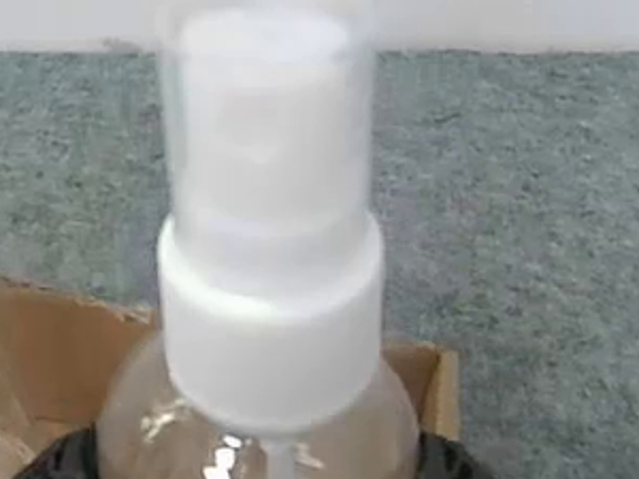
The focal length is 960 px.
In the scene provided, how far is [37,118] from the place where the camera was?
36.1cm

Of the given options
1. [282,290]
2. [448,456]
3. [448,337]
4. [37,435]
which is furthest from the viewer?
[448,337]

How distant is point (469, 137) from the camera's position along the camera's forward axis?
364mm

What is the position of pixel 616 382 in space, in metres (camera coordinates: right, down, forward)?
(0.087, 0.042, 0.283)

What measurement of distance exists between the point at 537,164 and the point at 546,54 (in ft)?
0.21

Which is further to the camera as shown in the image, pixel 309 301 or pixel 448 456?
pixel 448 456

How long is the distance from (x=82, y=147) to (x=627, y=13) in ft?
0.71

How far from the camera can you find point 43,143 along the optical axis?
0.35 meters

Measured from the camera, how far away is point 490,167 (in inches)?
13.84

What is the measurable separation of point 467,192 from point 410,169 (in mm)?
23

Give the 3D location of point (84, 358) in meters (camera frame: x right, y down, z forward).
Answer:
(-0.059, 0.030, 0.240)

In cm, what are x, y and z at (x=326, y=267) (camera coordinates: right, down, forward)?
(0.1, 0.3, 10.1)

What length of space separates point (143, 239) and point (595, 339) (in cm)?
14.8

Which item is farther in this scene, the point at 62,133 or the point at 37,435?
the point at 62,133

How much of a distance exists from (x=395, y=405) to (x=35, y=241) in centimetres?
22.0

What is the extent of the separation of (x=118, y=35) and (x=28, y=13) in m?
0.03

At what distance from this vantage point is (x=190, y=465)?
11.2cm

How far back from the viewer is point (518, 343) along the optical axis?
29.3 centimetres

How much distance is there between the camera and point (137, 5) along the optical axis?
36.9 cm

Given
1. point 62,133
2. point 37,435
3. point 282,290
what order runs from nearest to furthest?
point 282,290 < point 37,435 < point 62,133

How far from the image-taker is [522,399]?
27.8 centimetres

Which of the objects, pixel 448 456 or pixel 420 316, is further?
pixel 420 316

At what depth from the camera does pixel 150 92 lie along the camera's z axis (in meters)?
0.38
